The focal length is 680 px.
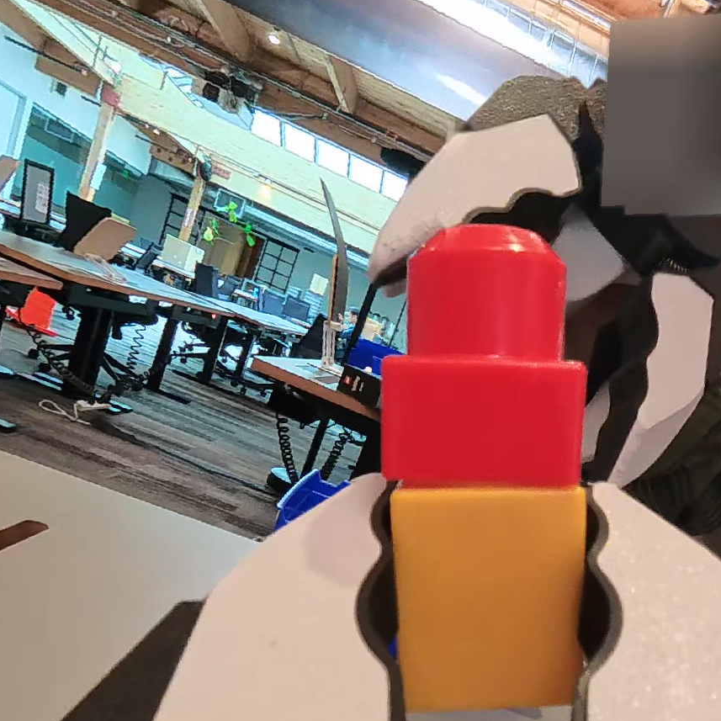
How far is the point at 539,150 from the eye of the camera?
22.0cm

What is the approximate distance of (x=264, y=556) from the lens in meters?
0.102

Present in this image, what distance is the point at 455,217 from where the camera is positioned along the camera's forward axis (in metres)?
0.188

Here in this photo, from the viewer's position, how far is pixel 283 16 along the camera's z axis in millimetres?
4669

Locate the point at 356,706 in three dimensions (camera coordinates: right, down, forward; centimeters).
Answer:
(-0.1, 3.9, 7.1)

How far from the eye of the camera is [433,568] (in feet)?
0.339

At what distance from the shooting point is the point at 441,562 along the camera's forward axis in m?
0.103

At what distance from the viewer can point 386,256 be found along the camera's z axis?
0.597ft

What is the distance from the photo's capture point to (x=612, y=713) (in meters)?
0.066

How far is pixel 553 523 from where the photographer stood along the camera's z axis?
0.101m
